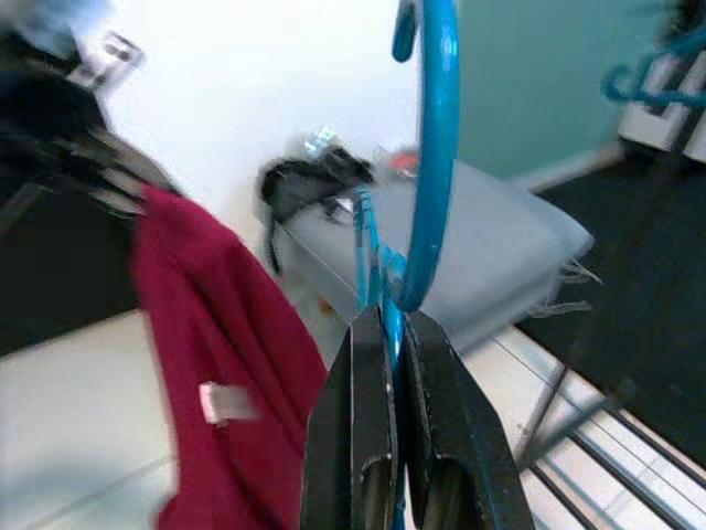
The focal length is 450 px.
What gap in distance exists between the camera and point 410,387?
0.076m

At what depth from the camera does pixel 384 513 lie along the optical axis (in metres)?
0.065

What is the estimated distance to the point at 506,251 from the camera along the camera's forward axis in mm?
906

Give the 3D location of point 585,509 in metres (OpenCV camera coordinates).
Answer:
(0.447, 0.489, 0.868)

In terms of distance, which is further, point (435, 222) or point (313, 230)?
point (313, 230)

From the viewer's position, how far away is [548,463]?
935mm

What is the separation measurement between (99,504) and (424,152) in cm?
107.9

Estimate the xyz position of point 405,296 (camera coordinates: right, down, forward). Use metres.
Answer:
(0.008, 0.006, 0.072)

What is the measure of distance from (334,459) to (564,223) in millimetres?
1032

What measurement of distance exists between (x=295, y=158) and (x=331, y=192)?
14.5 cm

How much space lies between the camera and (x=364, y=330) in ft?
0.279

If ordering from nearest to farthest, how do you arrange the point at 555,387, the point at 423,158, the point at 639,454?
1. the point at 423,158
2. the point at 555,387
3. the point at 639,454

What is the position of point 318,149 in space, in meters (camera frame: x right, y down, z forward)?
(-0.090, -0.263, 1.072)

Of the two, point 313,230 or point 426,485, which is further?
point 313,230

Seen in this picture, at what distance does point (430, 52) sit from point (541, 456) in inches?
33.93

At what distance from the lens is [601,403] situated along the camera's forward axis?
0.894 metres

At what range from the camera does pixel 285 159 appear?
3.683ft

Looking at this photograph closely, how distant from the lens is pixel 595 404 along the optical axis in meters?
0.893

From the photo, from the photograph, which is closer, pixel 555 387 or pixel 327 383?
pixel 327 383

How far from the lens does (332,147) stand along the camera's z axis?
1103 mm

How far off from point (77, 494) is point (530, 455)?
0.870m

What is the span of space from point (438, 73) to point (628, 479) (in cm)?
96.0

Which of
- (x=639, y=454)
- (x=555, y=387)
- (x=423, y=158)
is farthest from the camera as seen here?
(x=639, y=454)
